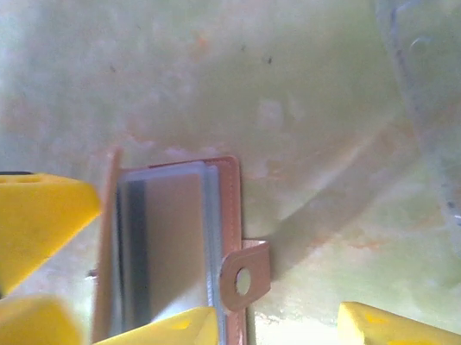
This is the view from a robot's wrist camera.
* **lateral correction for the card holder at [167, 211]:** left: 5.7 cm
* **the card holder approach-axis distance ahead of gripper:** 8.9 cm
